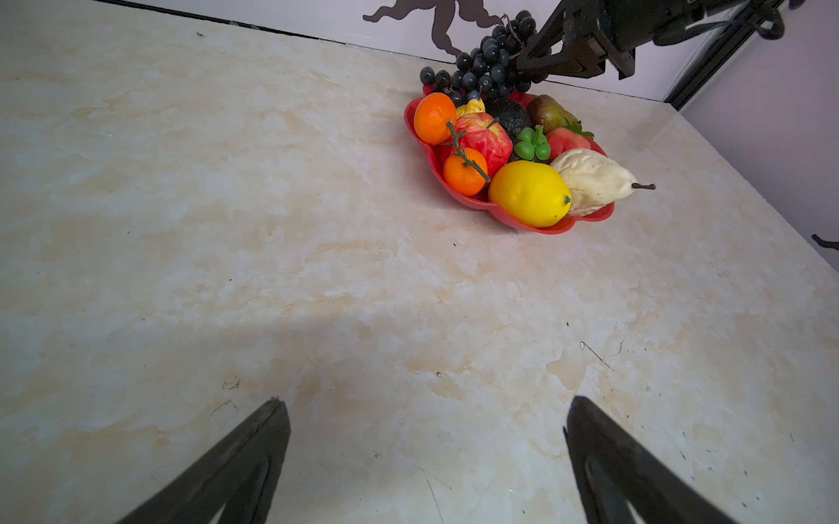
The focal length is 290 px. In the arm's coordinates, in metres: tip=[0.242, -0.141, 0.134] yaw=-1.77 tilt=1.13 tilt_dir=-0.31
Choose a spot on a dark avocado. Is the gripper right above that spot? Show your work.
Dark avocado: at (517, 113)
Going straight down, the gripper lands at: (380, 452)
Error right in the image ≈ 0.136 m
Error up in the image ≈ 0.329 m
Image right, in the arm's axes = (cos(yaw), sin(yaw)) = (cos(-1.77), sin(-1.77)) = (-0.198, -0.980)
Image up, in the arm's axes = (-sin(yaw), cos(yaw)) = (0.980, -0.198)
Move = error right × image right + error up × image up = 0.136 × (-0.198, -0.980) + 0.329 × (0.980, -0.198) = (0.295, -0.198) m
Goal = tip + move = (0.242, -0.141) + (0.295, -0.198) = (0.537, -0.339) m
Length of the move = √(0.295² + (-0.198)²) = 0.355 m
Lined up (within 0.02 m)? 0.355 ≥ 0.02, so no
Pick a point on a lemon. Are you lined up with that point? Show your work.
Lemon: at (528, 190)
Going straight down, the gripper lands at: (380, 452)
Error right in the image ≈ 0.113 m
Error up in the image ≈ 0.185 m
Image right, in the arm's axes = (cos(yaw), sin(yaw)) = (cos(-1.77), sin(-1.77)) = (-0.198, -0.980)
Image up, in the arm's axes = (-sin(yaw), cos(yaw)) = (0.980, -0.198)
Move = error right × image right + error up × image up = 0.113 × (-0.198, -0.980) + 0.185 × (0.980, -0.198) = (0.159, -0.147) m
Goal = tip + move = (0.242, -0.141) + (0.159, -0.147) = (0.401, -0.288) m
Length of the move = √(0.159² + (-0.147)²) = 0.217 m
Lined up (within 0.02 m)? 0.217 ≥ 0.02, so no
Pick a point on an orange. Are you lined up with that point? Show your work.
Orange: at (435, 110)
Going straight down, the gripper lands at: (380, 452)
Error right in the image ≈ 0.022 m
Error up in the image ≈ 0.247 m
Image right, in the arm's axes = (cos(yaw), sin(yaw)) = (cos(-1.77), sin(-1.77)) = (-0.198, -0.980)
Image up, in the arm's axes = (-sin(yaw), cos(yaw)) = (0.980, -0.198)
Move = error right × image right + error up × image up = 0.022 × (-0.198, -0.980) + 0.247 × (0.980, -0.198) = (0.238, -0.070) m
Goal = tip + move = (0.242, -0.141) + (0.238, -0.070) = (0.480, -0.211) m
Length of the move = √(0.238² + (-0.070)²) = 0.248 m
Lined up (within 0.02 m)? 0.248 ≥ 0.02, so no
